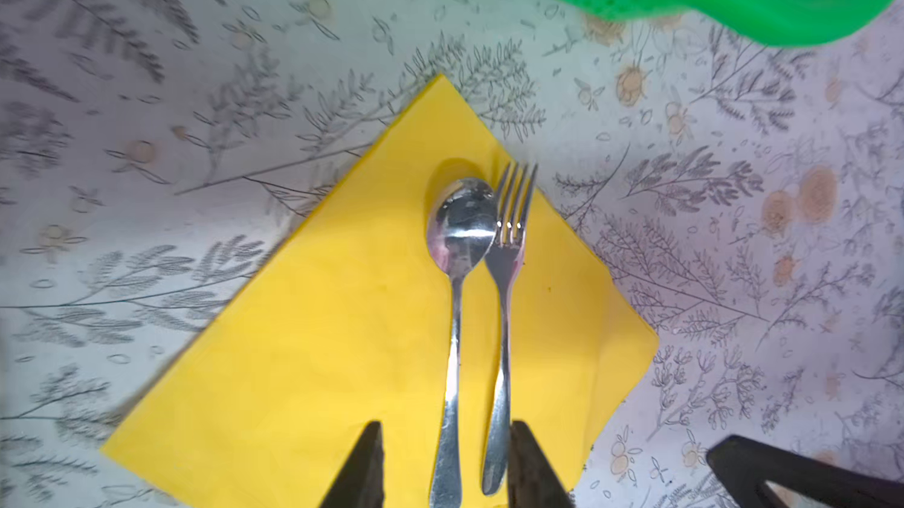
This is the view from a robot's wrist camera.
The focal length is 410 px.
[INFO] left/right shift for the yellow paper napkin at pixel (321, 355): 5 centimetres to the left
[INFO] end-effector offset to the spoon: 1 centimetre to the right, 0 centimetres up and 10 centimetres forward
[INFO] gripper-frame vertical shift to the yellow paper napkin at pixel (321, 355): 5 centimetres down
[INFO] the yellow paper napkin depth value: 18 centimetres
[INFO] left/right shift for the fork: 3 centimetres to the right
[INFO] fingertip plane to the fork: 11 centimetres
